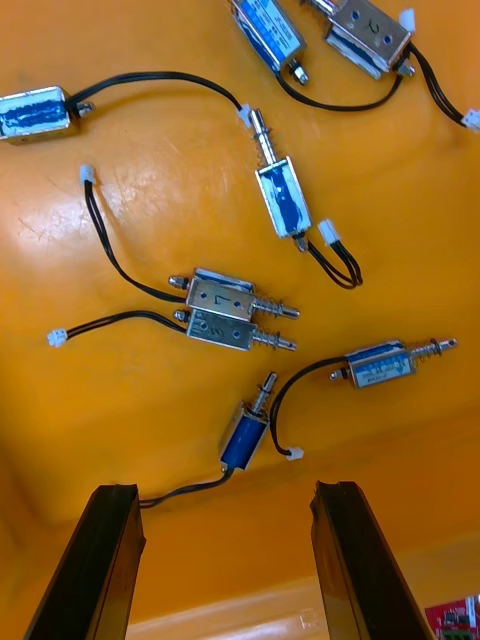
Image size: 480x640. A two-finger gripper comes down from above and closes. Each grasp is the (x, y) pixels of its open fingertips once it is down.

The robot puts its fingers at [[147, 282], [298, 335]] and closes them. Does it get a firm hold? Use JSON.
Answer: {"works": false, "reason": "blocked"}

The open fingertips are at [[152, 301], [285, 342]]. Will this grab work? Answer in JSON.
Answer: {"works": true}

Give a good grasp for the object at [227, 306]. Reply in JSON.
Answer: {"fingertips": [[211, 359], [248, 258]]}

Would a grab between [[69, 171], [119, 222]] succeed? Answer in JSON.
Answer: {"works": false, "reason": "finger_hits_object"}

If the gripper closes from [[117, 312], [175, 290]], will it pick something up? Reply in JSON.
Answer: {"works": false, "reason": "slips"}

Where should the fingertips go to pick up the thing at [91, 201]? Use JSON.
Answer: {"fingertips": [[94, 267], [146, 228]]}

